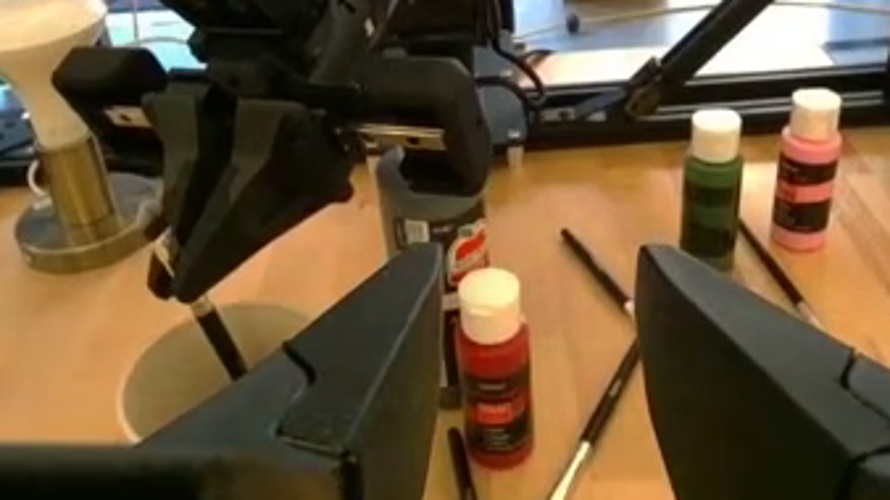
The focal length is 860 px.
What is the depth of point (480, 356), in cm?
37.3
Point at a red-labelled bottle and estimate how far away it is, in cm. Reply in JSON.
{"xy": [493, 338], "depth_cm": 36.8}
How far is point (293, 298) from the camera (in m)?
0.531
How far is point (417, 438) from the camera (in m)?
0.083
